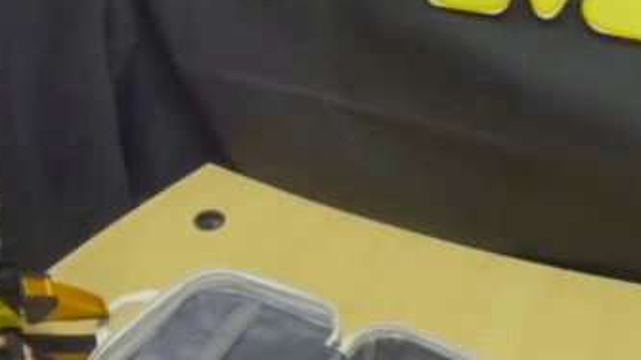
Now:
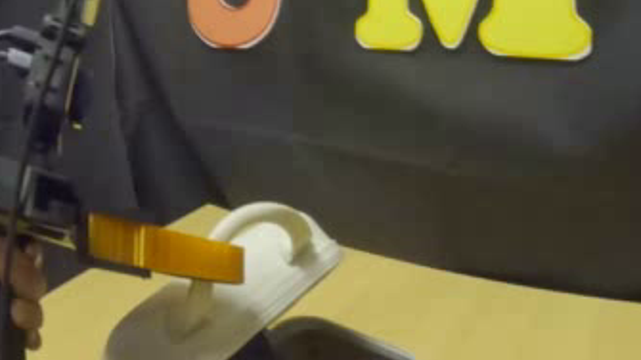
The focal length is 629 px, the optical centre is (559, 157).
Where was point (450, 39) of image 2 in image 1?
[546, 8]
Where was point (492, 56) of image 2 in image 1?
[594, 33]
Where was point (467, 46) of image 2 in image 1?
[566, 19]
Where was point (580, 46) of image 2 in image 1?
out of view
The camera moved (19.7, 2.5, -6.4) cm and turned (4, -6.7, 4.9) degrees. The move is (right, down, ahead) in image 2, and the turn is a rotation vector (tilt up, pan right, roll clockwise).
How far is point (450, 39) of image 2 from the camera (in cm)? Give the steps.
Same point in image 1: (546, 8)
Lens distortion: too large to triangulate
Depth by eye ≈ 83.3 cm
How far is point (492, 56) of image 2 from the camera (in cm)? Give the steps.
Same point in image 1: (594, 33)
Lens distortion: too large to triangulate
Depth by eye ≈ 82.3 cm
